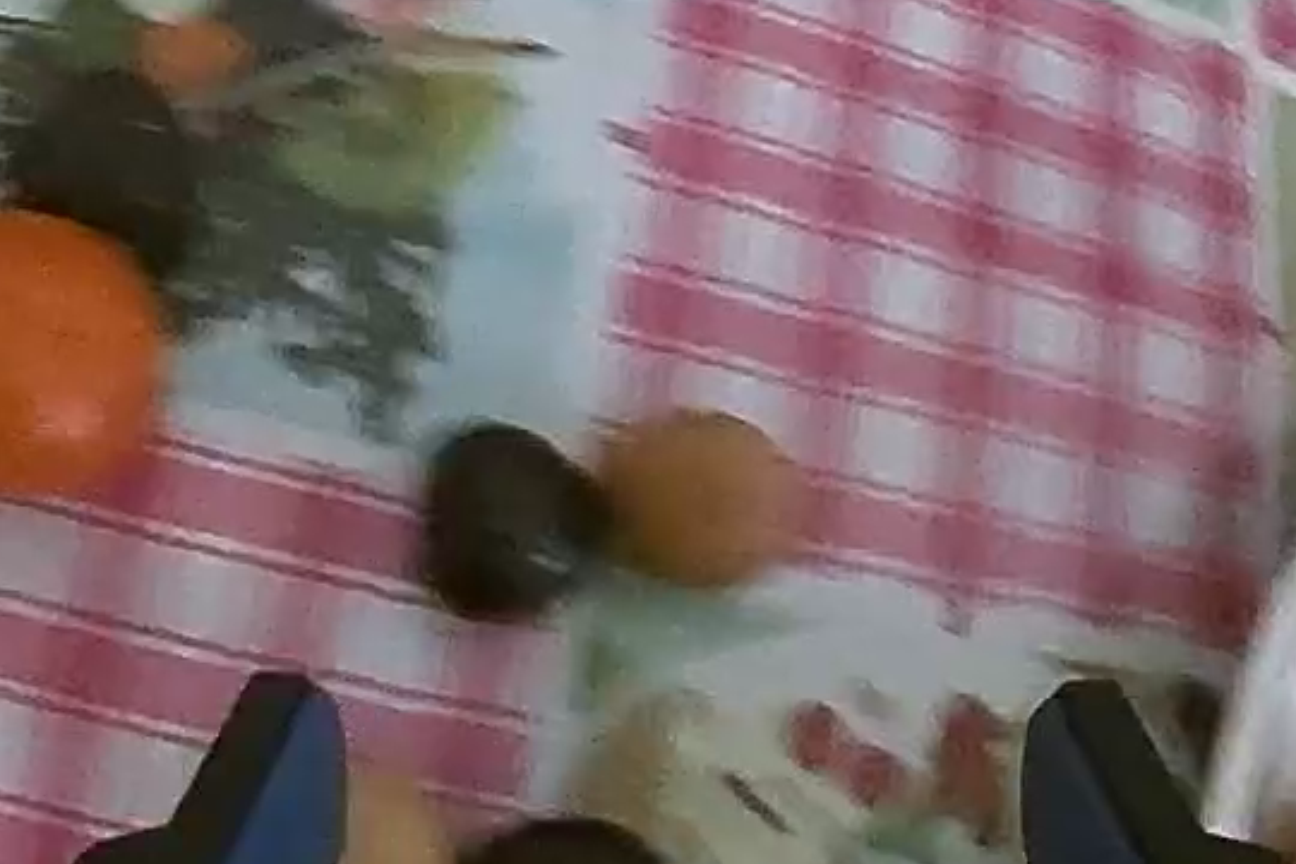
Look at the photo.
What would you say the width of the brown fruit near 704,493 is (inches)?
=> My estimate is 1.0 inches.
